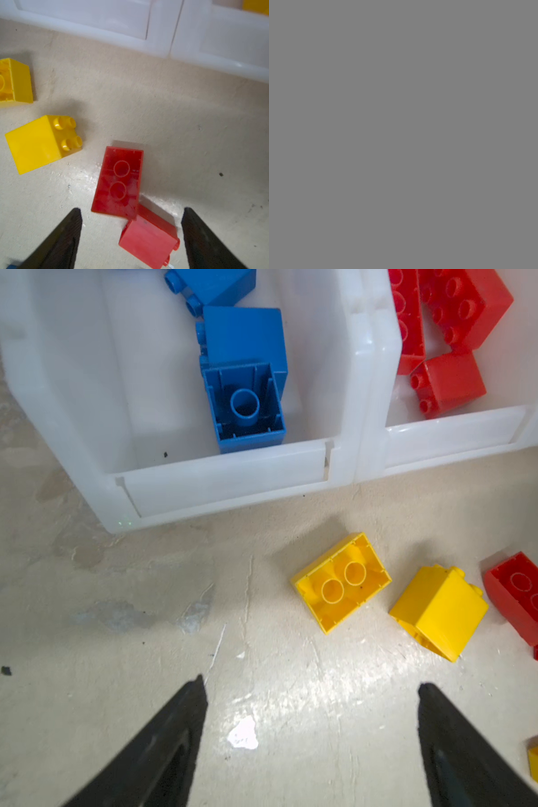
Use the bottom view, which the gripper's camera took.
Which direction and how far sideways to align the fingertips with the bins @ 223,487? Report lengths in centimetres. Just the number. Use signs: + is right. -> -4
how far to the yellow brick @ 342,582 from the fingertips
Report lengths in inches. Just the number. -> 3
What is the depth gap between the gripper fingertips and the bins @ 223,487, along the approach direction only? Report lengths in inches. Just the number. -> 3
